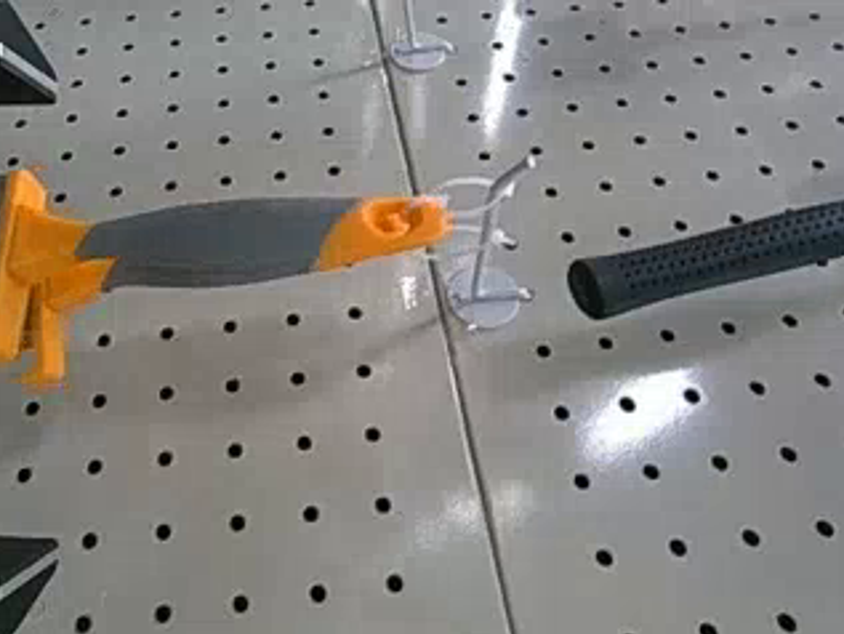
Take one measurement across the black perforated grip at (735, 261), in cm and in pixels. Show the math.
Real span ~ 2.0 cm
Opposite edges: (728, 228), (740, 280)
Span in pixels = sqrt((740 - 728)**2 + (280 - 228)**2) = 53 px
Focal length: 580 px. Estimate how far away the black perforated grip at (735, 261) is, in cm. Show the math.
Distance from the camera = focal length * real span / span in pixels = 580 * 2.0 / 53 = 21.9 cm
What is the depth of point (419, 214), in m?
0.184
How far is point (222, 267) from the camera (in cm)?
17.9
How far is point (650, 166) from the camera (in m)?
0.306
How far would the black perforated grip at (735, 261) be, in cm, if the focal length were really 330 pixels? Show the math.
Distance from the camera = focal length * real span / span in pixels = 330 * 2.0 / 53 = 12.5 cm
